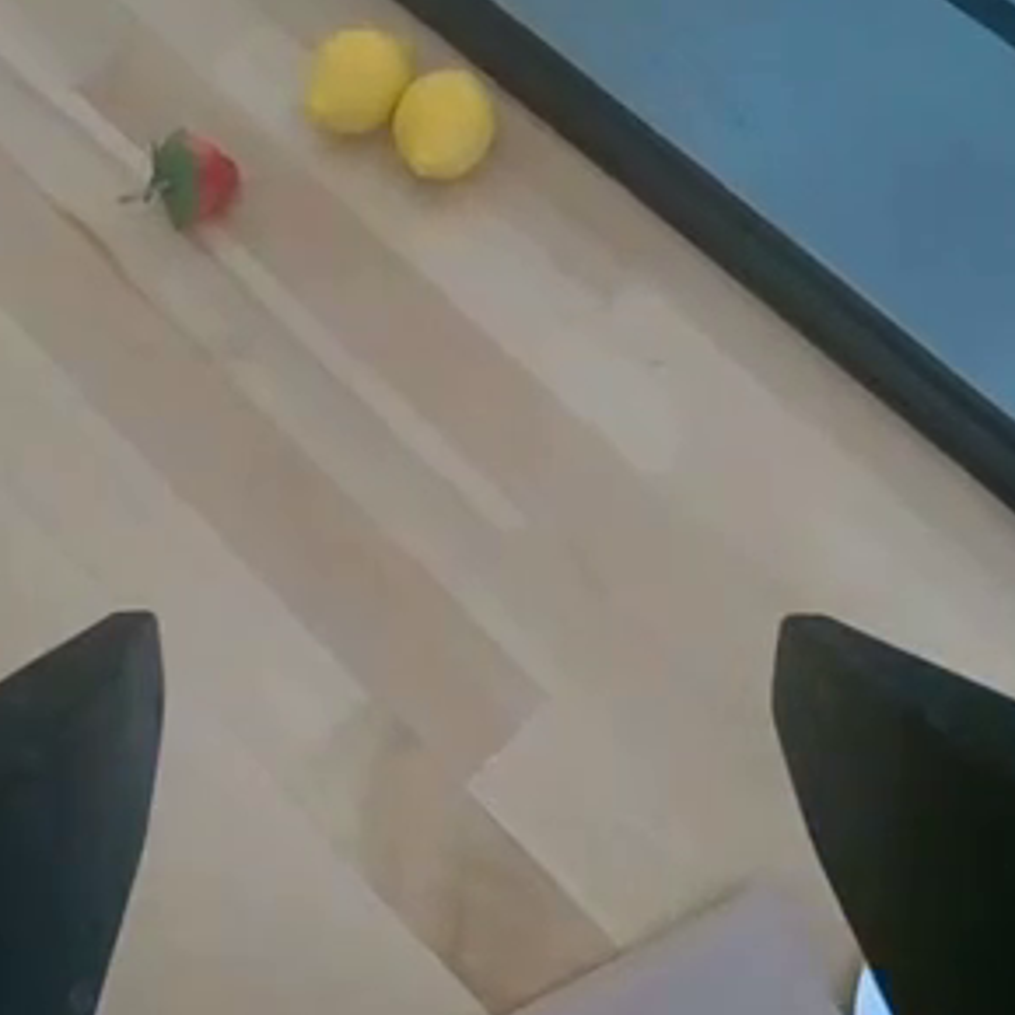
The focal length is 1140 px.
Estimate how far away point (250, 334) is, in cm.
47.9
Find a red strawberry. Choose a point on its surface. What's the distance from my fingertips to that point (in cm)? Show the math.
Where the fingertips would meet: at (497, 677), depth: about 10.9 cm
Red strawberry: at (197, 173), depth: about 48.0 cm
Ahead = object depth - fingertip depth = 48.0 - 10.9 = 37.1 cm
Right of the fingertips: about -9.1 cm
Down from the fingertips: about -15.1 cm
Total distance = sqrt(ahead^2 + right^2 + down^2) = sqrt(37.1^2 + (-9.1)^2 + (-15.1)^2) = 41.1 cm
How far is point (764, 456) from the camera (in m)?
0.47
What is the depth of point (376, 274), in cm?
49.3
